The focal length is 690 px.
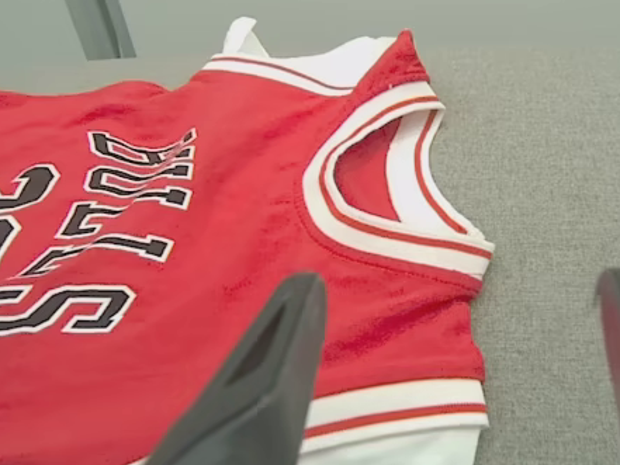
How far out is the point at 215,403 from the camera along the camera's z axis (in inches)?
3.26

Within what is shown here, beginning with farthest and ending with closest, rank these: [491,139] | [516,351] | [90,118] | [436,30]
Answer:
[436,30] > [90,118] > [491,139] > [516,351]

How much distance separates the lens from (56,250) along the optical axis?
322mm

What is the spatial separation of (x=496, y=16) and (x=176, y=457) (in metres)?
0.788

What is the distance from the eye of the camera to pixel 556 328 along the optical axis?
0.833ft

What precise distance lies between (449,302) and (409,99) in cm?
14.8

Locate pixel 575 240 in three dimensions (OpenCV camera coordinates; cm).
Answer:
(11.4, 0.4, 28.7)

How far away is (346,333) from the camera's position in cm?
24.8

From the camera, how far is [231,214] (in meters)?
0.322

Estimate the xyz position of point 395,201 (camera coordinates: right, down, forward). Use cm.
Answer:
(4.0, -1.4, 31.9)

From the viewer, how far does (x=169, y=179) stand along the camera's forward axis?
13.50 inches

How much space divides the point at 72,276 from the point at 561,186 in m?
0.219

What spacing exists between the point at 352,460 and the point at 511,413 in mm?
57

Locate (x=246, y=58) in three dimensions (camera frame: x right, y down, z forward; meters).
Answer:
(-0.037, -0.106, 0.439)

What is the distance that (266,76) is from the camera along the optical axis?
1.387 ft

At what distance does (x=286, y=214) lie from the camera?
1.027 feet

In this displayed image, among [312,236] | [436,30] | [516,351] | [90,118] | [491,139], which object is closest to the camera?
[516,351]

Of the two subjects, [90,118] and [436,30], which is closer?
[90,118]

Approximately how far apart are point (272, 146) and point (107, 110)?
4.19 inches

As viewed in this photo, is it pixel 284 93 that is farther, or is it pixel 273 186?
pixel 284 93

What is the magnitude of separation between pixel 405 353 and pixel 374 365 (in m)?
0.013

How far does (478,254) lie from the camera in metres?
0.271

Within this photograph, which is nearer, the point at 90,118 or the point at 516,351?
the point at 516,351
